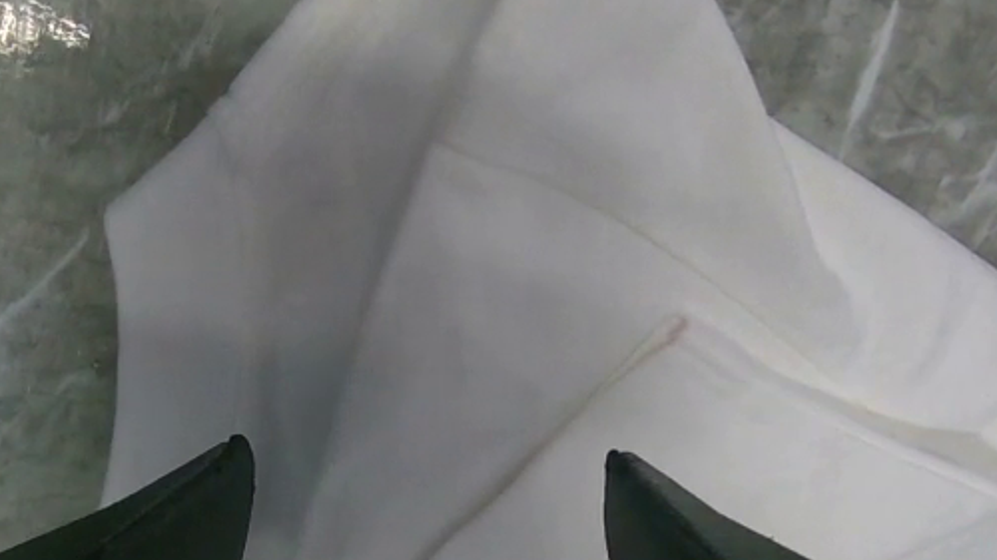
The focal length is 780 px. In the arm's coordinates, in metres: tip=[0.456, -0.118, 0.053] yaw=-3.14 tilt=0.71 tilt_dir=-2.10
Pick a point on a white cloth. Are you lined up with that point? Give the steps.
White cloth: at (493, 232)
Going straight down, the gripper lands at: (369, 406)
Offset right in the picture ≈ 0.030 m
Offset up in the picture ≈ 0.040 m
Picture right, in the arm's axes = (cos(yaw), sin(yaw)) = (cos(-3.14), sin(-3.14)) = (-1.000, -0.002)
Picture up, in the arm's axes = (-sin(yaw), cos(yaw)) = (0.002, -1.000)
Move = offset right · picture right + offset up · picture up = 0.030 · (-1.000, -0.002) + 0.040 · (0.002, -1.000) = (-0.030, -0.040) m
New position = tip + move = (0.456, -0.118) + (-0.030, -0.040) = (0.426, -0.158) m
Length of the move = √((-0.030)² + (-0.040)²) = 0.050 m
Lined up (within 0.02 m)? 0.050 ≥ 0.02, so no
